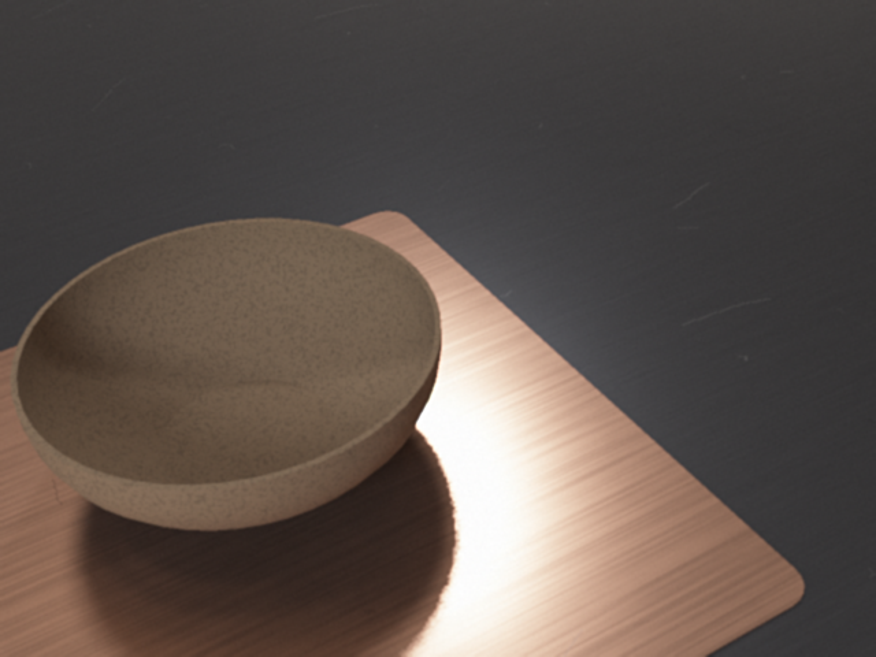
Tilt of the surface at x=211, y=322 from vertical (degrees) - 52°
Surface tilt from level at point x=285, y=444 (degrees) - 0°
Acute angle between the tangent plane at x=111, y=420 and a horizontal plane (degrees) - 34°
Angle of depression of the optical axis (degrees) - 38°
